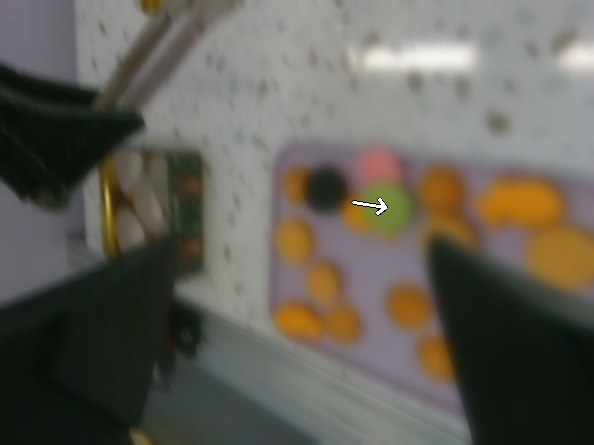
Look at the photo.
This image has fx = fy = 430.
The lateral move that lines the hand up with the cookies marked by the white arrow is 6.9 centimeters to the right.
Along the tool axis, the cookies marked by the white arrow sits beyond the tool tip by 14.4 centimeters.
